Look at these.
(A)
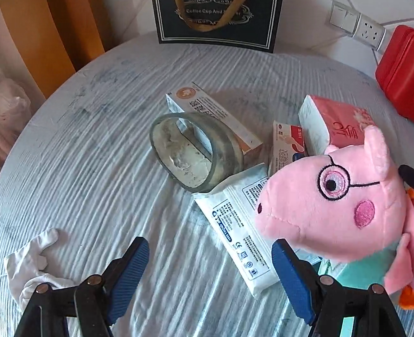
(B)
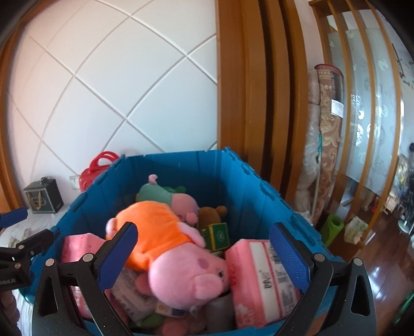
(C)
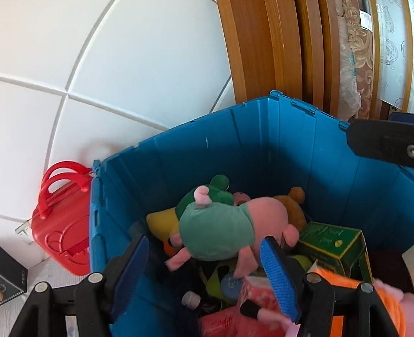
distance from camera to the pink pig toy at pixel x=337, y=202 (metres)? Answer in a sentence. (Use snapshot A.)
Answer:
The pink pig toy at pixel x=337, y=202 lies at roughly 0.099m from the camera.
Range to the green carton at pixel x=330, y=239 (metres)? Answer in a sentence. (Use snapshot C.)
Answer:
In camera coordinates, the green carton at pixel x=330, y=239 has a depth of 0.255m.
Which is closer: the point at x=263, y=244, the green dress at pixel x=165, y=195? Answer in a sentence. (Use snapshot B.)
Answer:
Of the point at x=263, y=244 and the green dress at pixel x=165, y=195, the camera is closer to the point at x=263, y=244.
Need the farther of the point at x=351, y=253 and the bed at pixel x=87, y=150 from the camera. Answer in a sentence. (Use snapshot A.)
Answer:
Out of the point at x=351, y=253 and the bed at pixel x=87, y=150, the one further from the camera is the bed at pixel x=87, y=150.
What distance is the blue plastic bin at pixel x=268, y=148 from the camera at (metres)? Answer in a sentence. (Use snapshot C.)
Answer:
The blue plastic bin at pixel x=268, y=148 lies at roughly 0.462m from the camera.
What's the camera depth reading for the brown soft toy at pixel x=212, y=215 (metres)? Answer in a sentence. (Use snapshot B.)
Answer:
From where the picture was taken, the brown soft toy at pixel x=212, y=215 is about 0.479m away.
